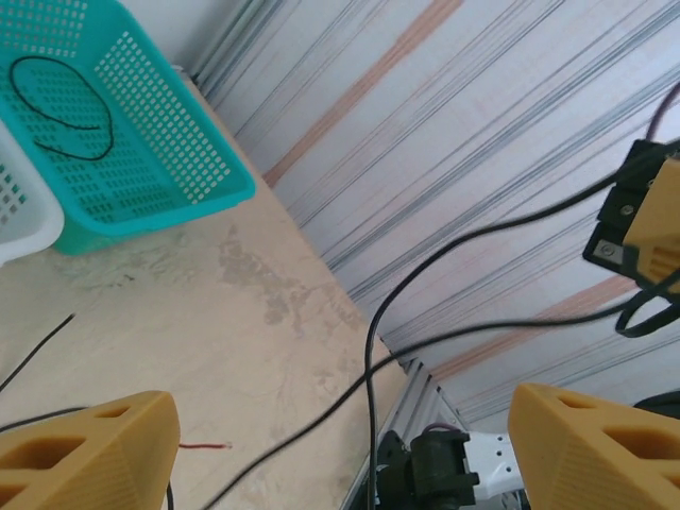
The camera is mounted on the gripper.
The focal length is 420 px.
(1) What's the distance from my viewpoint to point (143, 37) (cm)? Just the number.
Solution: 57.2
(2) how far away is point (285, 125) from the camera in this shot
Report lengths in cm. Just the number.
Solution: 82.3
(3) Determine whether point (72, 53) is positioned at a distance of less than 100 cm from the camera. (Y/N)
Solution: Y
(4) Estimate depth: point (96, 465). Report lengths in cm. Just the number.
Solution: 6.5
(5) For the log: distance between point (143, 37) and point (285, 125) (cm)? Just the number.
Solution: 30.5
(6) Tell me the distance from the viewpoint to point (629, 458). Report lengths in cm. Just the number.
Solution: 6.0
